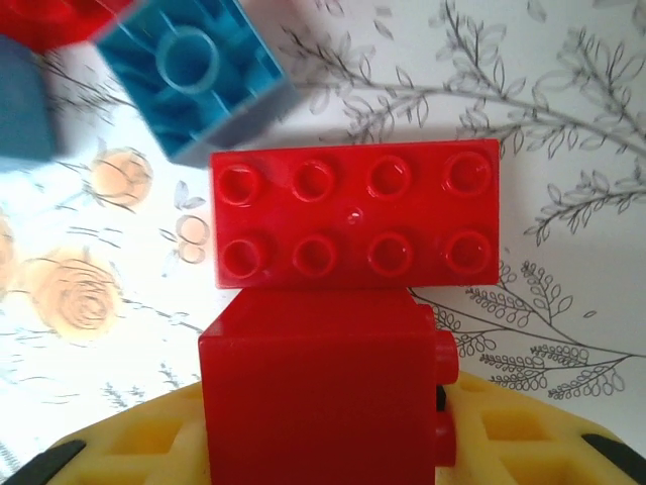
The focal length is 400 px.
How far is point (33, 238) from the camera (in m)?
0.12
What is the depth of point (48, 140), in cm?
10.7
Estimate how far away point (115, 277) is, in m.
0.11
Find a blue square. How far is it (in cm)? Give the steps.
Location: (200, 75)
Edge pixels: (139, 108), (256, 32)
Apparent size = √((256 − 139)² + (108 − 32)²) = 140 px
True size ≈ 3.1 cm
Depth = focal length × true size ÷ apparent size = 400 × 3.1 ÷ 140 = 8.9 cm
